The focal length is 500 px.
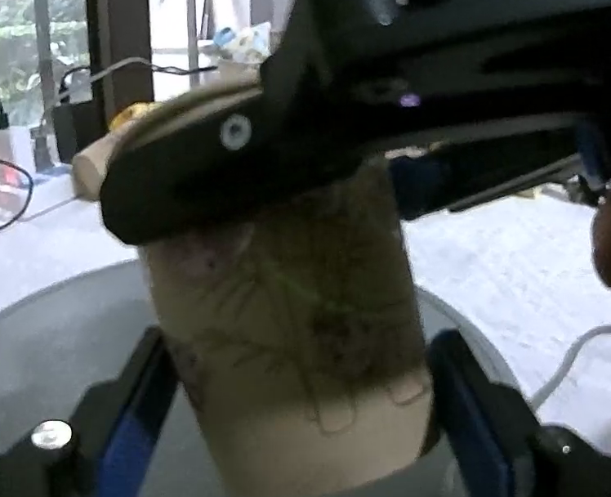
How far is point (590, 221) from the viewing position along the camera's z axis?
0.395 m

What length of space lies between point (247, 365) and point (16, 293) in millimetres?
296

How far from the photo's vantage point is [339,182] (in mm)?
91

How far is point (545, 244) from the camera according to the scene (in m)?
0.362

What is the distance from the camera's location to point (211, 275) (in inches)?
3.63

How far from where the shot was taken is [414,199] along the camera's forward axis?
5.73 inches

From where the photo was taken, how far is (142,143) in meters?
0.091

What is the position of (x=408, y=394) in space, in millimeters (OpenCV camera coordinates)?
(21, 30, 97)

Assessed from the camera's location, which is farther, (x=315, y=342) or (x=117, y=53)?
(x=117, y=53)

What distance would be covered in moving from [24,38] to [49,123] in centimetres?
17.9

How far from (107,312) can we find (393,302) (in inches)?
9.60

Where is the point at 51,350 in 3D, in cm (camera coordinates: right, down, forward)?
(-14.4, 6.0, 25.5)

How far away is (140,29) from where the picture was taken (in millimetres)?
603

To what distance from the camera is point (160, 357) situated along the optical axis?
10.5 cm

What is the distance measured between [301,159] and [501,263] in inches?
11.96

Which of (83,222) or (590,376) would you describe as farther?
(83,222)

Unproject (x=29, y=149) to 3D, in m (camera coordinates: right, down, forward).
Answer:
(-0.282, -0.097, 0.448)

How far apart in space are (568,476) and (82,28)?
2.398 ft

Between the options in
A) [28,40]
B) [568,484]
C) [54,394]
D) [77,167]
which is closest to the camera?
[568,484]

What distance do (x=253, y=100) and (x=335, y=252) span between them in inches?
1.26

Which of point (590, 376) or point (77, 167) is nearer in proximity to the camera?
point (590, 376)

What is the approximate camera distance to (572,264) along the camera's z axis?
332mm

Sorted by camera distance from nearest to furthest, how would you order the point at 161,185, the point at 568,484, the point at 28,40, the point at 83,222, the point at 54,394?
the point at 568,484 → the point at 161,185 → the point at 54,394 → the point at 83,222 → the point at 28,40
